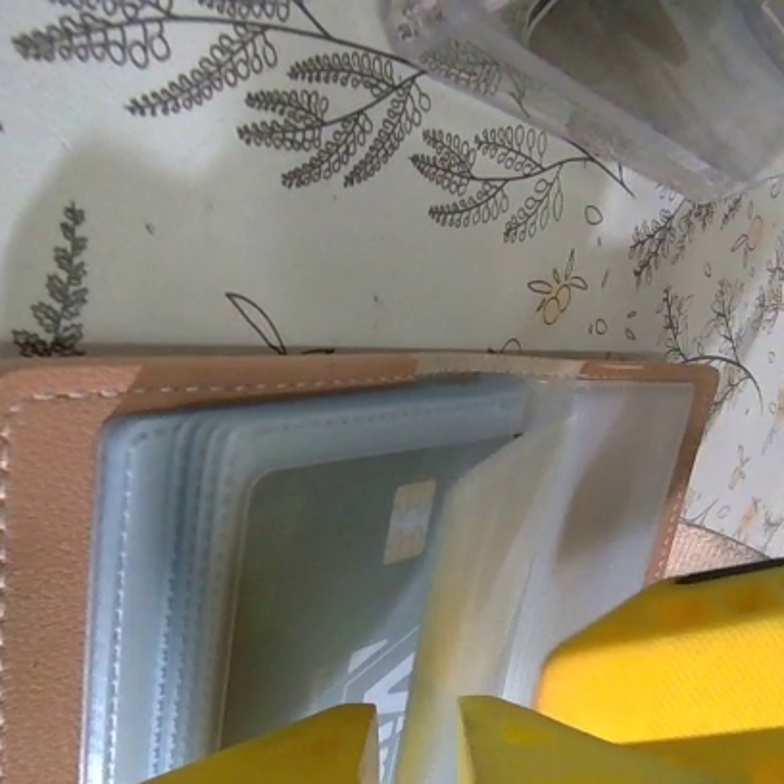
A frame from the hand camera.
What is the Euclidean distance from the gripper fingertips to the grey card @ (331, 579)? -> 23mm.
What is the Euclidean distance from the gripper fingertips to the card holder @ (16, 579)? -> 51mm.
